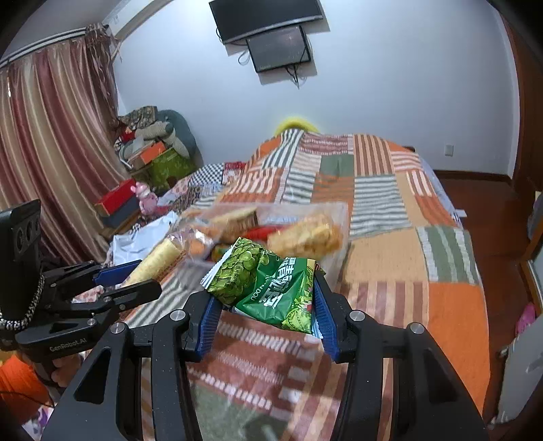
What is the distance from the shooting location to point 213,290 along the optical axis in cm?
9.1

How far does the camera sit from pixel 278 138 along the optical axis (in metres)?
0.802

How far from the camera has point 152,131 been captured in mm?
1490

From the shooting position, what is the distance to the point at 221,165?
110.1 centimetres

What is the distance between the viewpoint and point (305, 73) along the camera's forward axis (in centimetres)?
113.8

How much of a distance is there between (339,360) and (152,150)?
178.4 cm

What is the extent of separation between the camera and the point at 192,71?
50.65 inches

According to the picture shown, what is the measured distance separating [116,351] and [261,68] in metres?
1.544

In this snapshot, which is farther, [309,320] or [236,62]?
[236,62]

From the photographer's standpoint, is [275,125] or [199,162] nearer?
[275,125]

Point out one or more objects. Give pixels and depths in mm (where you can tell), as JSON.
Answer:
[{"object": "green bag", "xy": [268, 288], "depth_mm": 101}, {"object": "curtain", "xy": [51, 142]}, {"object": "quilt", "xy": [383, 203], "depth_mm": 420}]

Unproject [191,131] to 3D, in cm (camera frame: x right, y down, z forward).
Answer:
(-66.7, -84.4, 166.7)

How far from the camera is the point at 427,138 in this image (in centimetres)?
113.1

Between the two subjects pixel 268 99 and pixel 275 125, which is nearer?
pixel 268 99

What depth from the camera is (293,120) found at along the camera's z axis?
1398 mm

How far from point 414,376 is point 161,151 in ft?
6.037

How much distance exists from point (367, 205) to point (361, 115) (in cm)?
115.8

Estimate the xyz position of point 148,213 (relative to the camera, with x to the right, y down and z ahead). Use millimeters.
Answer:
(-662, -67, 1059)
